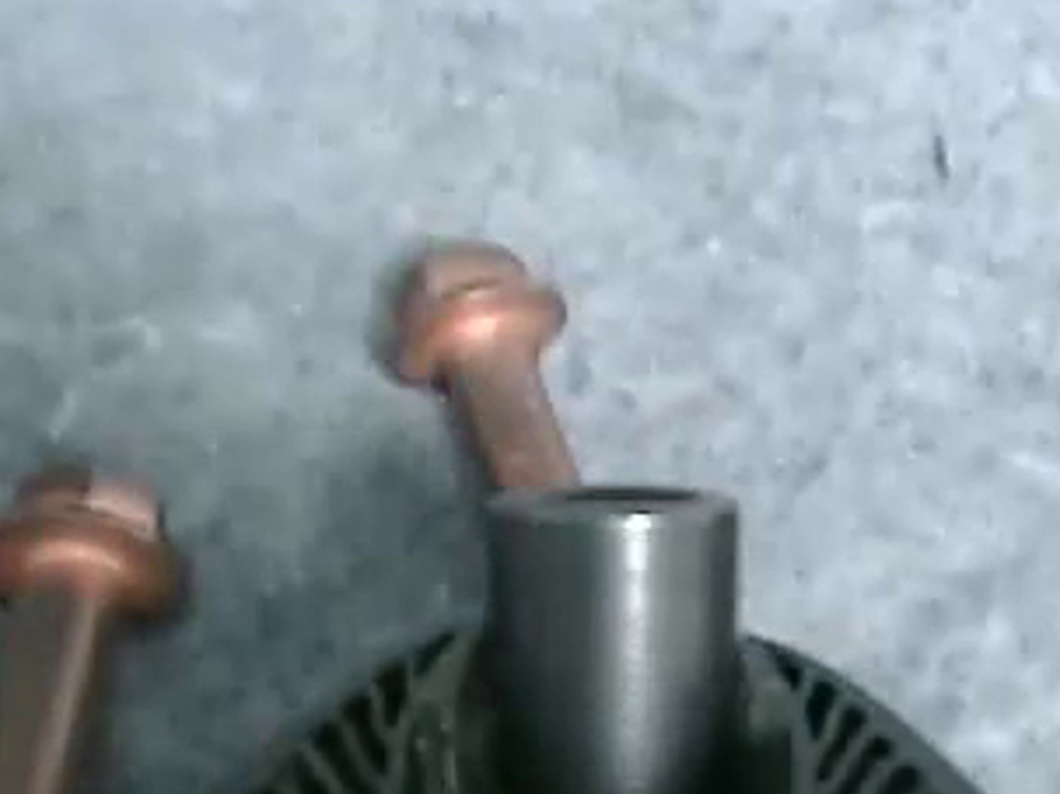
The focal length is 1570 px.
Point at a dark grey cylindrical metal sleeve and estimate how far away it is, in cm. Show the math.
Pixel: (606, 662)
Opposite edges: (491, 746), (739, 746)
Size in pixels = 739 − 491 = 248 px
Real size ≈ 1.8 cm
Depth = focal length × real size / size in pixels = 1570 × 1.8 / 248 = 11.4 cm
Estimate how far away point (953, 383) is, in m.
0.19
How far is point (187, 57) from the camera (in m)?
0.20
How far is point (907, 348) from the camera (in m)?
0.19
